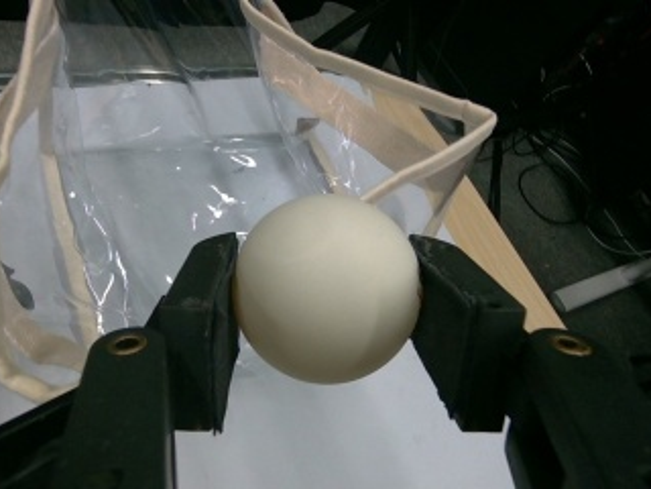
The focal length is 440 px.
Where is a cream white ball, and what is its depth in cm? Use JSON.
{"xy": [326, 288], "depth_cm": 8.1}
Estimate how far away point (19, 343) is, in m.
0.158
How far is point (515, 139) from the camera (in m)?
1.651
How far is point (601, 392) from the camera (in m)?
0.058
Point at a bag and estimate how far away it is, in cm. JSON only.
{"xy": [151, 143], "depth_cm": 38.7}
